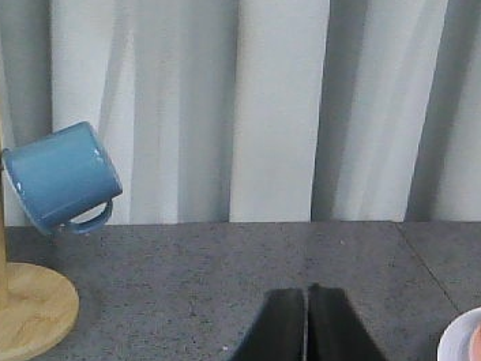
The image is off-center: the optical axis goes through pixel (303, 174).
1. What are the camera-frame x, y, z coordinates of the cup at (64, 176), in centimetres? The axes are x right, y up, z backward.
-17.9, -0.1, -50.4
